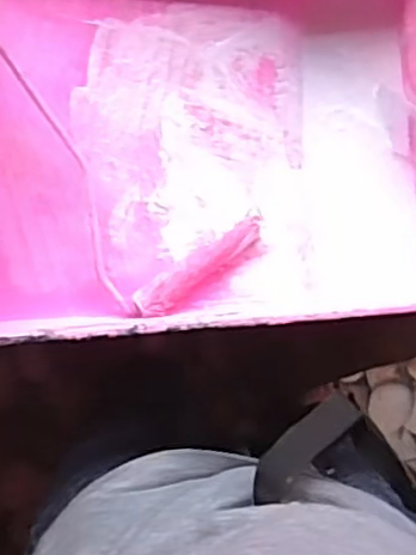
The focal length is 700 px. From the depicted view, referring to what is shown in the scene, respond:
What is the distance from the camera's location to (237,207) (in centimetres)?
52.6

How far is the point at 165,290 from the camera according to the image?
1.606ft

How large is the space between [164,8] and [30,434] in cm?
96.6

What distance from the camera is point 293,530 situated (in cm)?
36.9

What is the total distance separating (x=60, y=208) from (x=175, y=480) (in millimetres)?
208

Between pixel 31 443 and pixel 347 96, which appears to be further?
pixel 31 443

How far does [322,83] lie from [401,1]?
91mm

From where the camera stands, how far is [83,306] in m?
0.49

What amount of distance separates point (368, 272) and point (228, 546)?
258 millimetres

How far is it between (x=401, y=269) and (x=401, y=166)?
8.2 cm

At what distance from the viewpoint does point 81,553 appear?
0.45m

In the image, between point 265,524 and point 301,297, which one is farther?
point 301,297

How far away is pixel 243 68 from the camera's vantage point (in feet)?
1.73

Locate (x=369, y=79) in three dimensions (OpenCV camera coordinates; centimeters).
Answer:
(13.3, -16.1, 55.6)

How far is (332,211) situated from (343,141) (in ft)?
0.19

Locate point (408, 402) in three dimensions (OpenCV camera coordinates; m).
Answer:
(0.374, 0.228, 1.351)

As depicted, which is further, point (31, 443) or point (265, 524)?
point (31, 443)

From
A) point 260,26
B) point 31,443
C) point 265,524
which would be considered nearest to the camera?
point 265,524

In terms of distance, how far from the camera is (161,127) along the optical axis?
51.5 cm

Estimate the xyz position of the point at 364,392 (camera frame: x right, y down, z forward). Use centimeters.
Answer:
(29.5, 21.3, 136.5)

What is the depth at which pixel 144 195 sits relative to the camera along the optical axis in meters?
0.51

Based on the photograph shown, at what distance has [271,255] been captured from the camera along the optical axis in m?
0.53

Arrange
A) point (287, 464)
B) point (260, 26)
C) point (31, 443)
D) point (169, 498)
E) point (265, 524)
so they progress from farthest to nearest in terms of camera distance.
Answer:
point (31, 443)
point (260, 26)
point (169, 498)
point (287, 464)
point (265, 524)
